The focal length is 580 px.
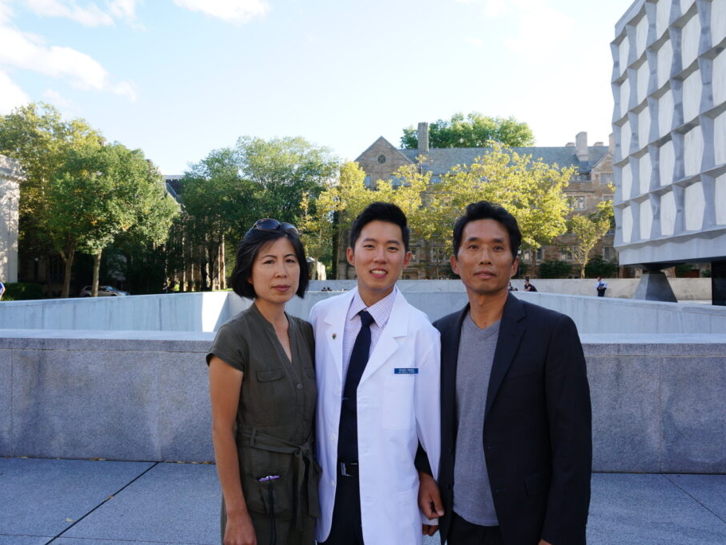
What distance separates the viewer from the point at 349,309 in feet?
8.39

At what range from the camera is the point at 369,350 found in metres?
2.47

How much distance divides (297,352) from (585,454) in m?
1.20

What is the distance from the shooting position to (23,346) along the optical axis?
5.26 meters

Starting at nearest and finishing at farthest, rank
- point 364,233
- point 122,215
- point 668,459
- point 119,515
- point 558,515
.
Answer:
point 558,515 < point 364,233 < point 119,515 < point 668,459 < point 122,215

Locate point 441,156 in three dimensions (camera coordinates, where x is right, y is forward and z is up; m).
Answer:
(9.00, 66.39, 13.29)

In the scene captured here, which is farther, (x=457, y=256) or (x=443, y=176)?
(x=443, y=176)

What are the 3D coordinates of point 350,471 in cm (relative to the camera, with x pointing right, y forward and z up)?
(-5, 237, -82)

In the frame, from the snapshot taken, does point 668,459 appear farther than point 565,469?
Yes

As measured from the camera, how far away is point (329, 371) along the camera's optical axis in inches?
96.2

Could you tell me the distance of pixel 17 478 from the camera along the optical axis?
15.2 feet

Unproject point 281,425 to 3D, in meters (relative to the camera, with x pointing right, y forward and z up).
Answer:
(-0.33, 2.32, -0.61)

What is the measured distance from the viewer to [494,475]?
220 cm

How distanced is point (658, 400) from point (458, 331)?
3.33 meters

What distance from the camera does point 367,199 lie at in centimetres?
4594

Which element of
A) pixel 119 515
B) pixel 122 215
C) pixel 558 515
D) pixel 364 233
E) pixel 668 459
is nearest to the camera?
pixel 558 515

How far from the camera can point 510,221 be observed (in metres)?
2.40

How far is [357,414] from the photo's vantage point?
93.0 inches

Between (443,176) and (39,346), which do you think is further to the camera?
(443,176)

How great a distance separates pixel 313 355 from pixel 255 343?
358mm

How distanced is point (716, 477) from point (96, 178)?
41.7 metres

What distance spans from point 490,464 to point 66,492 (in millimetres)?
3560

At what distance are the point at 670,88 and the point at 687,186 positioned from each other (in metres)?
3.14
